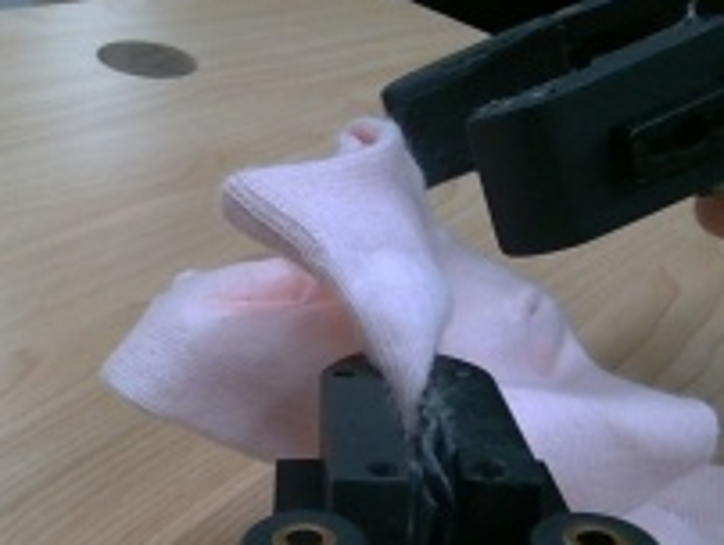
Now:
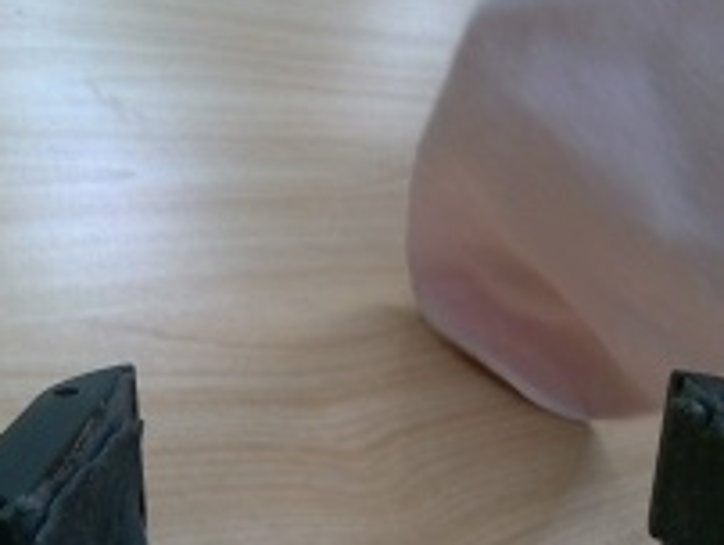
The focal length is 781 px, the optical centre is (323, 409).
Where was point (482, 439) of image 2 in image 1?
[98, 482]
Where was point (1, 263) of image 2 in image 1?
out of view
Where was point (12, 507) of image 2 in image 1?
on the gripper
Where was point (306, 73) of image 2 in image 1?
out of view
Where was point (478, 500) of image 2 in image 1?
out of view
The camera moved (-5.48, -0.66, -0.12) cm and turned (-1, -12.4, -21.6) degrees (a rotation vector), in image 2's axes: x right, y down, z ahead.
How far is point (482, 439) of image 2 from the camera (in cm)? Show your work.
Same point in image 1: (98, 482)
Lens distortion: small
Corrected for the turn = (98, 482) rotated by (1, 12.4, 21.6) degrees = (261, 412)
Disparity in x = 261 − 482 = -221 px
Pixels from centre = 261 − 323 = -62 px
Depth = (focal length × move right − pixels from centre × move ahead) ÷ disparity = (781 × (-5.48) − (-62) × (-0.12)) ÷ (-221) = (-4279.88 − 7.44) ÷ (-221) = -4287.32 ÷ (-221) = 19.4 cm
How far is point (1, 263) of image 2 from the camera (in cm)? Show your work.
Same point in image 1: out of view, so can't triangulate
Estimated depth ≈ 18.4 cm
